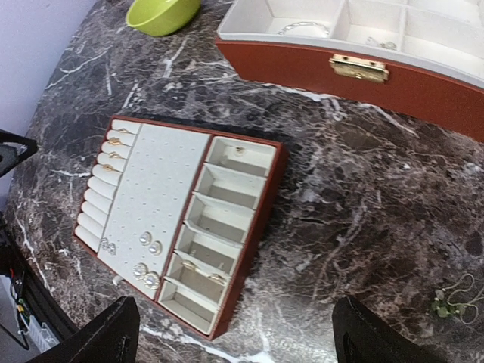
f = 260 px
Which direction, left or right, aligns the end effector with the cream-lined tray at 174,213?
Left!
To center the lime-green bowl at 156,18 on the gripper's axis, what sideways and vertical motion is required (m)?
0.095 m left and 0.152 m up in the end effector's frame.
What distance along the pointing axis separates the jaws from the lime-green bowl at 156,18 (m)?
Around 0.254 m to go.
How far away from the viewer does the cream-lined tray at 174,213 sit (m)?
Around 0.206 m.
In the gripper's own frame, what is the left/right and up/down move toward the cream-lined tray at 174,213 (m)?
The alignment correction needed for the cream-lined tray at 174,213 in the end effector's frame is 0.050 m left and 0.025 m down.
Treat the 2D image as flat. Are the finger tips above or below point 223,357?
The finger tips appear above point 223,357 in the 2D image.
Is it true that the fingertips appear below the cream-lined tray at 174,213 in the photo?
Yes.
